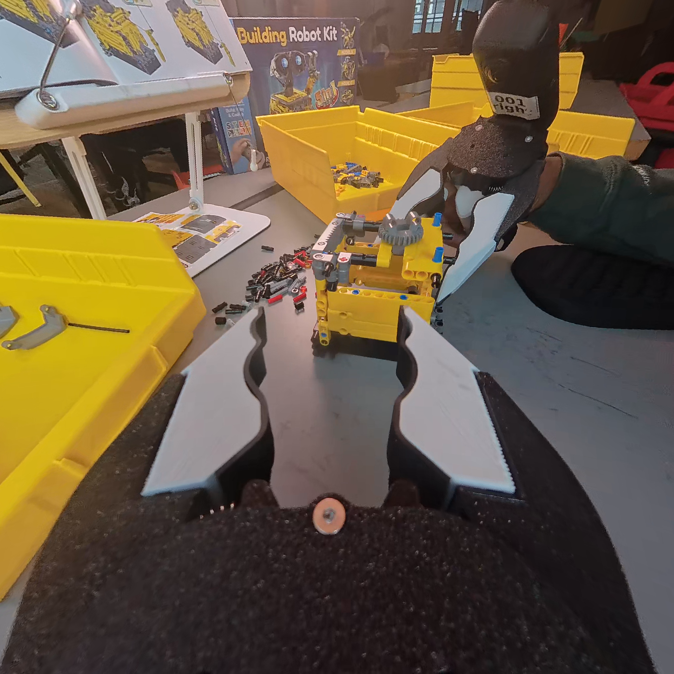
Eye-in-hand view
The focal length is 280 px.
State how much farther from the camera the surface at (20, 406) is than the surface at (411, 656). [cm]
18 cm behind.
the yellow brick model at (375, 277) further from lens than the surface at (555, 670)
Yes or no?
Yes.
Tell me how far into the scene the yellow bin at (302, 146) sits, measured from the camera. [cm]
The yellow bin at (302, 146) sits about 37 cm away.
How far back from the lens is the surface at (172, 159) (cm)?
The depth is 221 cm.
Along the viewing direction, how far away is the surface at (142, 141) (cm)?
Somewhere near 183 cm.
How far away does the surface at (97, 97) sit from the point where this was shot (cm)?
Looks like 22 cm.
